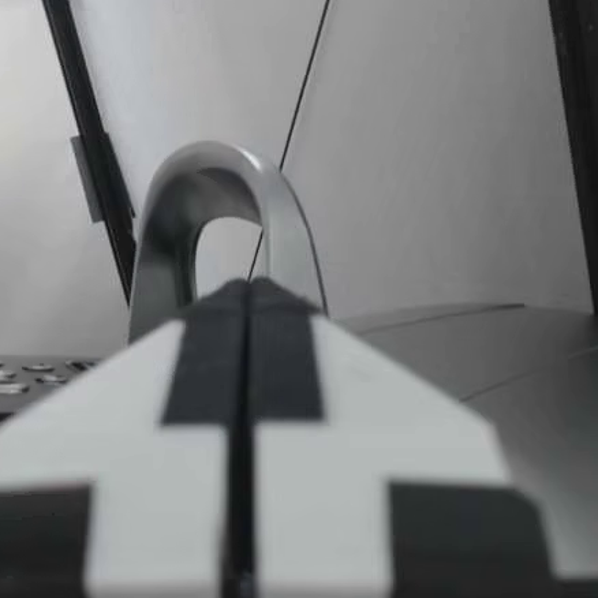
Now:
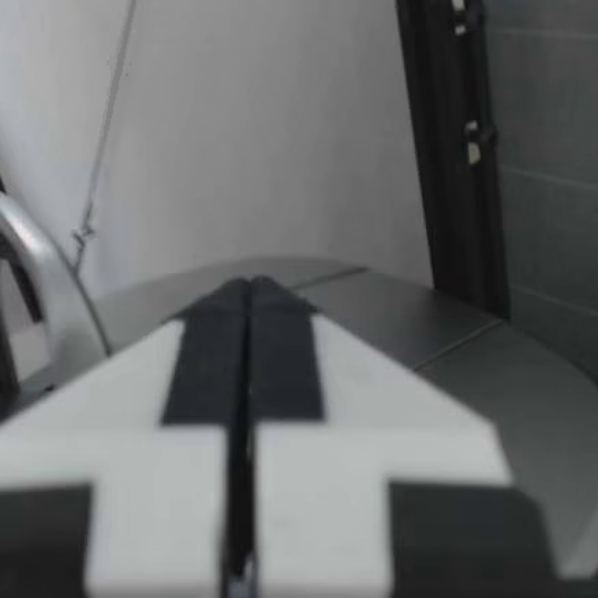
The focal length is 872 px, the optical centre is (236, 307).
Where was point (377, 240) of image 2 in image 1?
[531, 296]
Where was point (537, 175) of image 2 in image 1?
out of view
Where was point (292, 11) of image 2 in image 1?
[451, 84]
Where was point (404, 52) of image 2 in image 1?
[563, 83]
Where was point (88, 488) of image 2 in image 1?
on the gripper
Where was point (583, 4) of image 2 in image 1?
out of view
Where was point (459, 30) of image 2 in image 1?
out of view
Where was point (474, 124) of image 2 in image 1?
out of view
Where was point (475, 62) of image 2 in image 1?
out of view
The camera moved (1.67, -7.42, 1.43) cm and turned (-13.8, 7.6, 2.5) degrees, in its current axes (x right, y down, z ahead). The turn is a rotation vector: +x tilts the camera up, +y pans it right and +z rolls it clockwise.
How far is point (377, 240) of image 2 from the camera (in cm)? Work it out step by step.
Same point in image 1: (531, 296)
Lens distortion: small
With the camera's turn undone = (531, 296) rotated by (13.8, -7.6, -2.5) degrees = (409, 75)
Disparity in y = 75 - 240 = -165 px
Pixels from centre = 75 - 307 = -232 px
Depth = (focal length × move down - pixels from centre × move ahead) / disparity = (872 × (-7.42) - (-232) × 1.43) / (-165) = (-6470.24 - (-331.76)) / (-165) = -6138.48 / (-165) = 37.2 cm
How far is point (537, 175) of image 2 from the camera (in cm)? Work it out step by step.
Same point in image 1: out of view, so can't triangulate
Depth ≈ 28.1 cm
